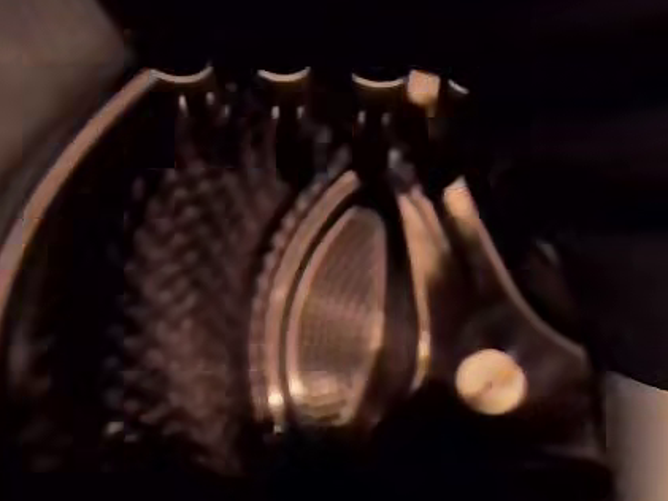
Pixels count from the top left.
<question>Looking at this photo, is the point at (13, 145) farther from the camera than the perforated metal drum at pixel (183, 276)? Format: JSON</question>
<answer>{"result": false}</answer>
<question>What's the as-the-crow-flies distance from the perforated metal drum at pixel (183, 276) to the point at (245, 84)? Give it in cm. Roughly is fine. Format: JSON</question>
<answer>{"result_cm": 5}</answer>
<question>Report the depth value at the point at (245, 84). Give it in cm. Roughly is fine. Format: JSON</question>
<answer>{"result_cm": 11}</answer>
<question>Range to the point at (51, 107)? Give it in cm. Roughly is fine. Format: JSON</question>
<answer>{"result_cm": 11}</answer>
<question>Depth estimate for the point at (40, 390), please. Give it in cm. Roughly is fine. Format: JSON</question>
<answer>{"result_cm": 9}</answer>
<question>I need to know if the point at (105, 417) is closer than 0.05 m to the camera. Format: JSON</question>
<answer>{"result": false}</answer>
